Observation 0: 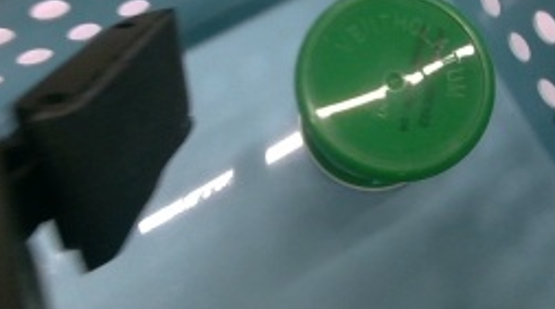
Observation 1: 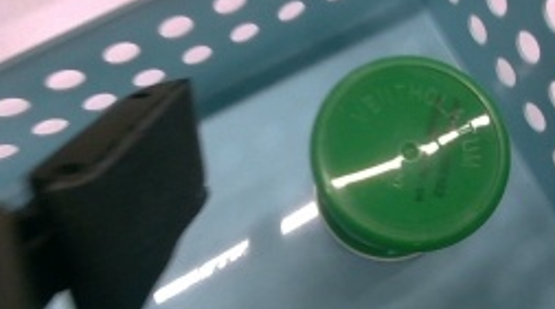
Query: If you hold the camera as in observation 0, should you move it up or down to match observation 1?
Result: up
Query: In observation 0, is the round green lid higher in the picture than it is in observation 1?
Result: yes
